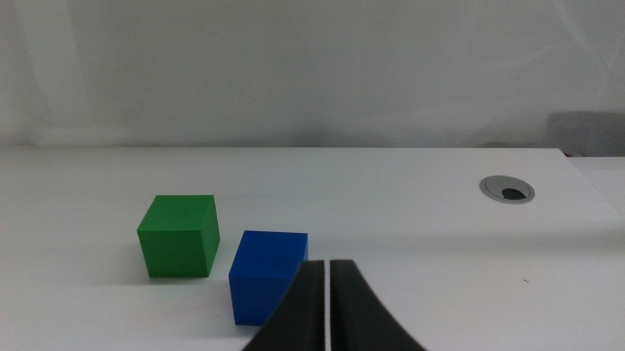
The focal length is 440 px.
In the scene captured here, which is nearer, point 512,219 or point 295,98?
point 512,219

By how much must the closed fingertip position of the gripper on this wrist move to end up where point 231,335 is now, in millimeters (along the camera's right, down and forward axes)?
(-65, 85, 202)

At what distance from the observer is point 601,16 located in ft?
1.744

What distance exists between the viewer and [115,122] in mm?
572

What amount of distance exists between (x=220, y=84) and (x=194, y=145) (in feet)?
0.311

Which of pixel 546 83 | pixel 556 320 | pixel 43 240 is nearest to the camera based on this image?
pixel 556 320

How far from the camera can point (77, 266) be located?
1.249 feet

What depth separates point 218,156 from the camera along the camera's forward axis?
55.8cm

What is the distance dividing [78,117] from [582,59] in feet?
2.111

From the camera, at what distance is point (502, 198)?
46.9 centimetres

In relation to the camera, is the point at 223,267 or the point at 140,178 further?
the point at 140,178

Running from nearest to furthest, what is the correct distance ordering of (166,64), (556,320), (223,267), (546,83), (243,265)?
(243,265)
(556,320)
(223,267)
(166,64)
(546,83)

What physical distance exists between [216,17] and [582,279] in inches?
17.64

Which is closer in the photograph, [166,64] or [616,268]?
[616,268]

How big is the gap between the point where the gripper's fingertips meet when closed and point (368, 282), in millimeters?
257

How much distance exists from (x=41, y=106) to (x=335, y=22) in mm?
384

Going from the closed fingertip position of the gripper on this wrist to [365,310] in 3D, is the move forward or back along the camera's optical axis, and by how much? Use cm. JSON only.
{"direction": "back", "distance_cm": 3.1}

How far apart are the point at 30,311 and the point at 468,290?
341mm

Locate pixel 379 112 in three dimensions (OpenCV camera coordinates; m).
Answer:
(0.087, -0.081, 0.577)

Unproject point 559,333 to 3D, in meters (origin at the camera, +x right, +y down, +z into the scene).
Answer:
(0.179, 0.116, 0.323)

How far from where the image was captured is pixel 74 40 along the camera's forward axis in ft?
1.689

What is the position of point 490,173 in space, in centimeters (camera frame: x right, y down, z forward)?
(20.8, -0.2, 51.7)

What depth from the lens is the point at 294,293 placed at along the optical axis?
95mm

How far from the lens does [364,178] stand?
50.6 cm

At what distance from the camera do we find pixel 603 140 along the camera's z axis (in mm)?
621

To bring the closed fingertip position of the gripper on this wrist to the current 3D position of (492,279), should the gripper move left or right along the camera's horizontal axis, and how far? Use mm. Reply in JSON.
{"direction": "right", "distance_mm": 143}

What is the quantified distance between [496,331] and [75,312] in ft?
1.033
